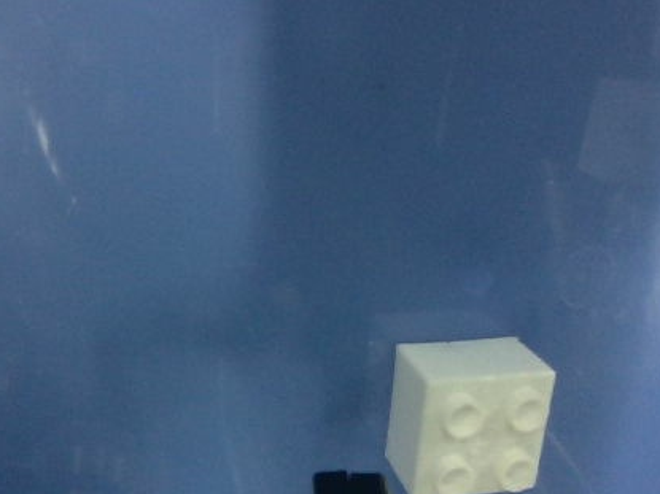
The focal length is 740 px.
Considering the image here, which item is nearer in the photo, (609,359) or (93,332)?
(93,332)

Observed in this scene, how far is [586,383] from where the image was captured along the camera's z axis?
0.201m

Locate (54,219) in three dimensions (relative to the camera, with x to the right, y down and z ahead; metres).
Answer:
(-0.057, -0.006, 0.151)

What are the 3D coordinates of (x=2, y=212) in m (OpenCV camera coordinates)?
(-0.067, -0.007, 0.147)

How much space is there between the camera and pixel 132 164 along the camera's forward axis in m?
0.152

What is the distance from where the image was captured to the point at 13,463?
0.539 ft

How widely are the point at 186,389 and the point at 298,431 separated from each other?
0.031 m

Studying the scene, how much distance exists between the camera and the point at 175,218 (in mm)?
158

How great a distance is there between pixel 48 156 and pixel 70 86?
0.015 meters

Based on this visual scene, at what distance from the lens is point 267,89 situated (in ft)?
0.508

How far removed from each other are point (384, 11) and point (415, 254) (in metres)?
0.056

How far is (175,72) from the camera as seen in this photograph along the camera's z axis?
0.488ft

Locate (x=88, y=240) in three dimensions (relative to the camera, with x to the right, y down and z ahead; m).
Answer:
(-0.051, -0.001, 0.154)

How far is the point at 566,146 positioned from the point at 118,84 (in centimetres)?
10.4

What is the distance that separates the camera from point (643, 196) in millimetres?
188

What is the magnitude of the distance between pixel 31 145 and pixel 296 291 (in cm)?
6.6

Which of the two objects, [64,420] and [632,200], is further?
[632,200]

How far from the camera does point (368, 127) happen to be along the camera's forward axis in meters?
0.163

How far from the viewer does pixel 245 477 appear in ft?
0.597
